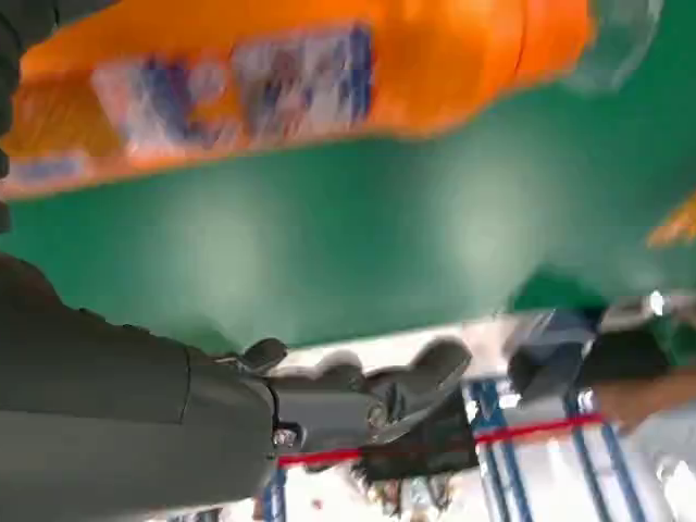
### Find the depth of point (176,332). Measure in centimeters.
56.8

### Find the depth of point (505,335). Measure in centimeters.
84.7

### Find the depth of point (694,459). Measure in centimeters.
80.9

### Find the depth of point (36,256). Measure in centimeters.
36.8

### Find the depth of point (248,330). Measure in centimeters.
60.2

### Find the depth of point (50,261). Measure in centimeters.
37.8

